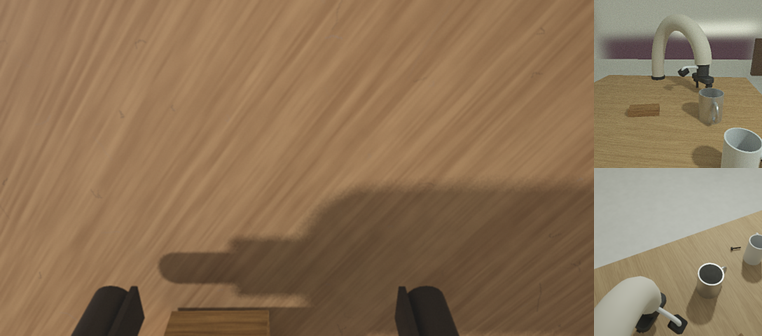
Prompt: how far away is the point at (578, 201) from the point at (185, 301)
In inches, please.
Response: 4.8

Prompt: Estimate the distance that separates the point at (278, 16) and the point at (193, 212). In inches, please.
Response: 2.4

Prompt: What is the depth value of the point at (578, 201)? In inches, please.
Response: 5.0

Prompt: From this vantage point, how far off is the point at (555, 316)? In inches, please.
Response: 5.8

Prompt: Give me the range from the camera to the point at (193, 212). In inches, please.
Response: 5.1

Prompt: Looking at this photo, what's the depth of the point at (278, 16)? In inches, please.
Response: 4.1

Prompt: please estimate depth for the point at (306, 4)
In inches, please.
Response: 4.1

